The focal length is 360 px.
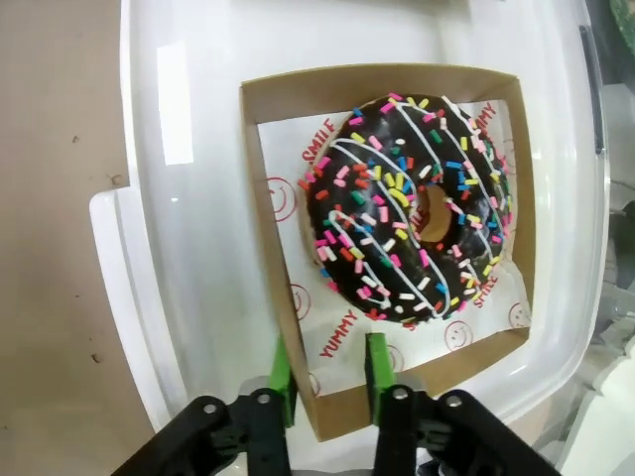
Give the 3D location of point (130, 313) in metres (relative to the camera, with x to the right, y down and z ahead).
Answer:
(-0.065, 0.024, 0.110)

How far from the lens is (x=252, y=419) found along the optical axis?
0.287 feet

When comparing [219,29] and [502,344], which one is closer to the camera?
[219,29]

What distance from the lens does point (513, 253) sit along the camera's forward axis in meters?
0.16

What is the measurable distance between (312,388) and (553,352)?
20.6cm

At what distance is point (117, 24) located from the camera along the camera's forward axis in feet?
0.36

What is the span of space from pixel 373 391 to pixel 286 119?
105 mm

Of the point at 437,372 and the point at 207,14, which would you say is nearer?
the point at 207,14

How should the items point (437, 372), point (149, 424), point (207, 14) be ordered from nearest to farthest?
point (207, 14) → point (149, 424) → point (437, 372)

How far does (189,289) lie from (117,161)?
5.9 cm

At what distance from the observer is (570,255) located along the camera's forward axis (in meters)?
0.22

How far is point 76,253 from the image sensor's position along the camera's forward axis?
0.12 m

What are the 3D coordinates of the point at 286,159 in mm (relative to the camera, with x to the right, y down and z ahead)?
(-12, -34, 136)

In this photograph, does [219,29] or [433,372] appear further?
[433,372]

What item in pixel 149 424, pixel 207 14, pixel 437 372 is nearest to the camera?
pixel 207 14

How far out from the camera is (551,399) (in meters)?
0.27

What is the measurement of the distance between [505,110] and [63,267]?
0.690 ft

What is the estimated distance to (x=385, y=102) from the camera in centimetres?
11.9

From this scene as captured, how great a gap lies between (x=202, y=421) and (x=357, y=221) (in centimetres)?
7.7

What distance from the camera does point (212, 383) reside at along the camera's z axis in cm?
14.6

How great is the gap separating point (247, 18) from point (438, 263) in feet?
0.40

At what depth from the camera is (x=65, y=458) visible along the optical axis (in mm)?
131

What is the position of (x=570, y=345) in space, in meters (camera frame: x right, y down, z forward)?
(0.204, 0.081, 0.230)
